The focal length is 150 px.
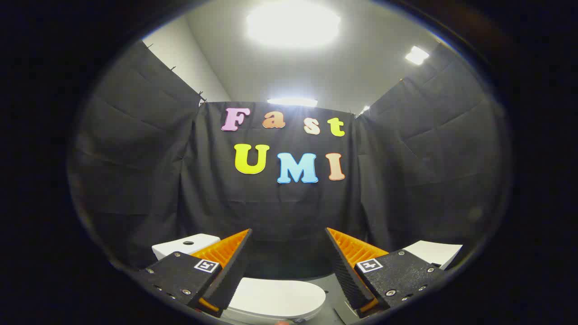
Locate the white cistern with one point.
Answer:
[186,244]

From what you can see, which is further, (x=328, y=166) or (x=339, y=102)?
(x=339, y=102)

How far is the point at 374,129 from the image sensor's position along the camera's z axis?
47.91 inches

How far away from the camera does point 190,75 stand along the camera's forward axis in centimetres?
152.8

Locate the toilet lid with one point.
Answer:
(275,298)

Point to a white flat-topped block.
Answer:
(435, 252)

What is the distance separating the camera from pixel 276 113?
1.538m

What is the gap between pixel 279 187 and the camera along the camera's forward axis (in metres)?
1.187

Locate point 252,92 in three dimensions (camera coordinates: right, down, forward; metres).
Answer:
(-0.997, -2.146, 3.103)

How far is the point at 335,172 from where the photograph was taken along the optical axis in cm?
128.7

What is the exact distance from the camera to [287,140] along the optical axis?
1.389 m

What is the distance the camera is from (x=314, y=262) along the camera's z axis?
3.251ft

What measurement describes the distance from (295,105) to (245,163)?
0.991 m

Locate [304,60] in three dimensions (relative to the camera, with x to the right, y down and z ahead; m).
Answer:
(0.218, -2.367, 2.087)

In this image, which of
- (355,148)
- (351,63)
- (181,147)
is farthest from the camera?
(351,63)

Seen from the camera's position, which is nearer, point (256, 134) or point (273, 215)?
point (273, 215)

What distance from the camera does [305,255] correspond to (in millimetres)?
1002

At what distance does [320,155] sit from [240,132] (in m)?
0.831

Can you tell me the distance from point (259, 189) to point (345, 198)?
2.398 feet

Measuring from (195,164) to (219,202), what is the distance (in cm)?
45.6
